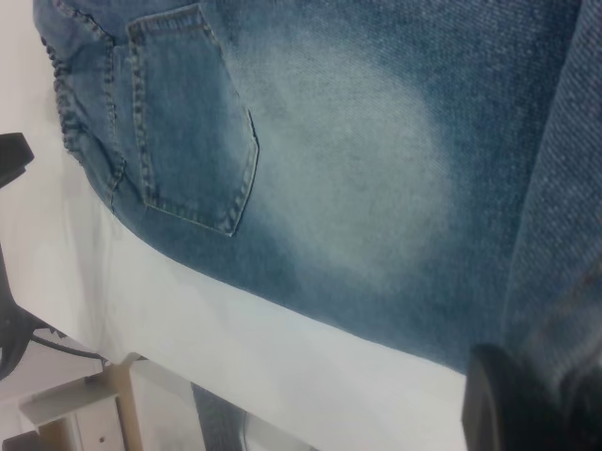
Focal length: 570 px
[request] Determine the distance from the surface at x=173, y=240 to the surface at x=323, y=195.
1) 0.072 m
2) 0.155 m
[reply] 2
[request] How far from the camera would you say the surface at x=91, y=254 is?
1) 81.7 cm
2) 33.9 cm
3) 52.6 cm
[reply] 3
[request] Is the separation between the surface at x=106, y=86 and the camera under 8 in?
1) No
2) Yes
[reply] 1
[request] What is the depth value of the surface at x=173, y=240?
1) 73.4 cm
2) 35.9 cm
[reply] 2
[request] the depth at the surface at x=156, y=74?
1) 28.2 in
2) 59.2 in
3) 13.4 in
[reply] 3
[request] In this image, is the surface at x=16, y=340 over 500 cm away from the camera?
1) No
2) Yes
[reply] 1
